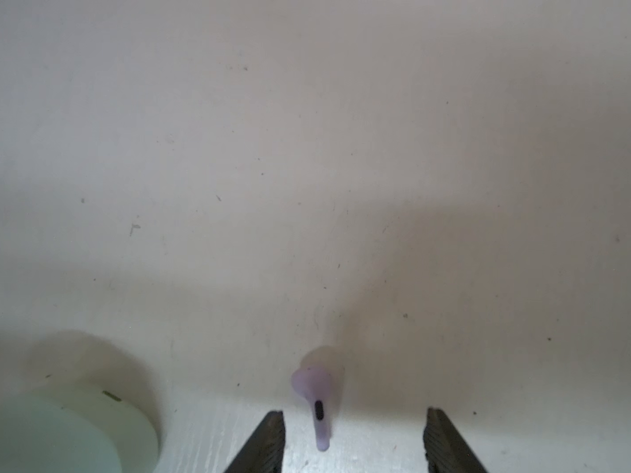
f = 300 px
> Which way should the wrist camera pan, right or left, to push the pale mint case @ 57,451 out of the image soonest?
right
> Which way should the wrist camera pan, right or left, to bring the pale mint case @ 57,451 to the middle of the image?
left
